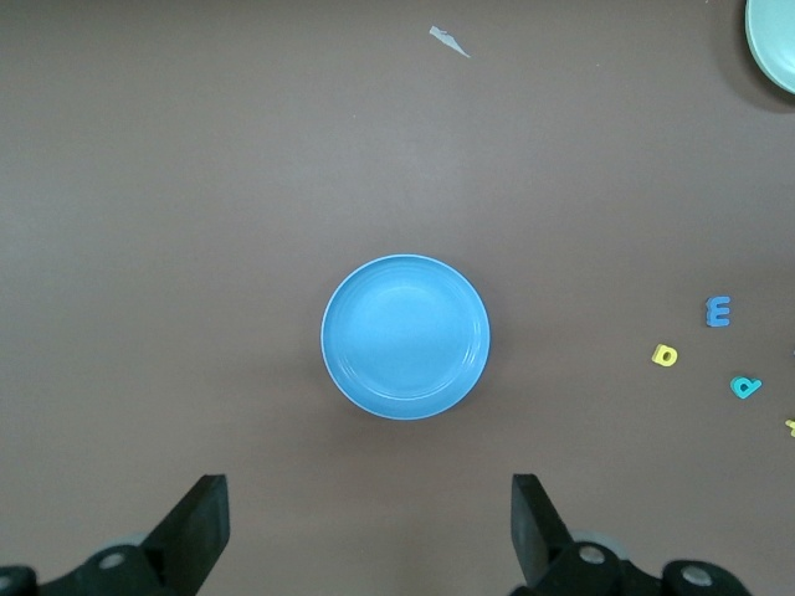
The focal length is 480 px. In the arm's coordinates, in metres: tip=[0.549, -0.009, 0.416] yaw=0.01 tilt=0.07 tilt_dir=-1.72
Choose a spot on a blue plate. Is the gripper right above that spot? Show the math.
Blue plate: at (404, 334)
Spot straight below the gripper: (396, 302)
Offset right in the picture ≈ 0.009 m
Offset up in the picture ≈ -0.040 m
Picture right, in the arm's axes = (cos(yaw), sin(yaw)) = (cos(0.01), sin(0.01)) = (1.000, 0.010)
Picture up, in the arm's axes = (-sin(yaw), cos(yaw)) = (-0.010, 1.000)
Move = offset right × picture right + offset up × picture up = 0.009 × (1.000, 0.010) + (-0.040) × (-0.010, 1.000) = (0.009, -0.040) m
Goal = tip + move = (0.549, -0.009) + (0.009, -0.040) = (0.558, -0.049) m
Length of the move = √(0.009² + (-0.040)²) = 0.041 m
Lined up (within 0.02 m)? 0.041 ≥ 0.02, so no
